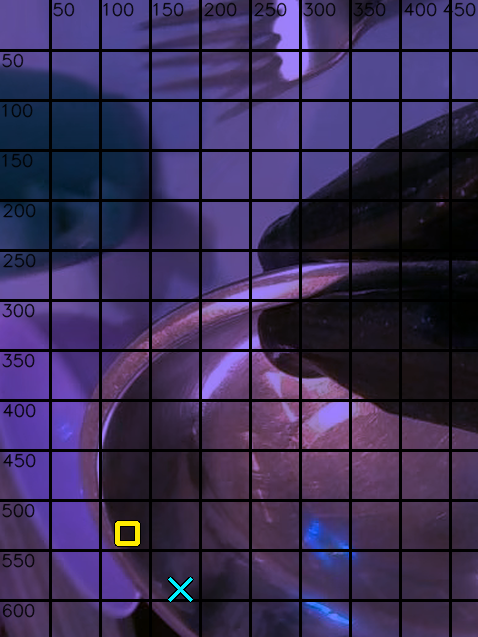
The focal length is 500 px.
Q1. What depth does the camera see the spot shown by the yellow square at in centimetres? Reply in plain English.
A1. It's about 13.7 cm away.

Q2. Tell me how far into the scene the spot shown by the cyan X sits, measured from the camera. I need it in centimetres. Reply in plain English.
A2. Somewhere near 15.1 cm.

